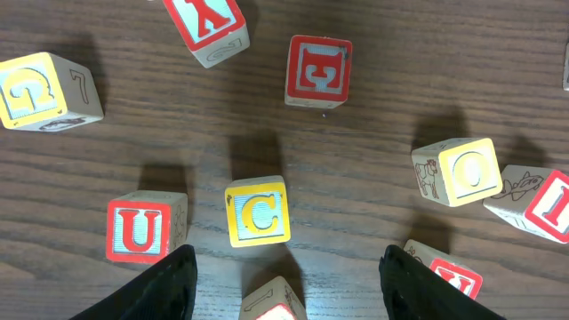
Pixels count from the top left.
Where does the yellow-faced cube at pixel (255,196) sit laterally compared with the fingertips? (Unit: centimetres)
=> Left 1.4 cm
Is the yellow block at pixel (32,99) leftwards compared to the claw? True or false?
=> True
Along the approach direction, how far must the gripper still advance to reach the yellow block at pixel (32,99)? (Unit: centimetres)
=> Around 6.1 cm
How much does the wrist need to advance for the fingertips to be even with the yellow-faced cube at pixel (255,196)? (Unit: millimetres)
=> Around 48 mm
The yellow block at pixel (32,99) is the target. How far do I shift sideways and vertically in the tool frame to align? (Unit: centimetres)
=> Left 11.7 cm; up 3.9 cm
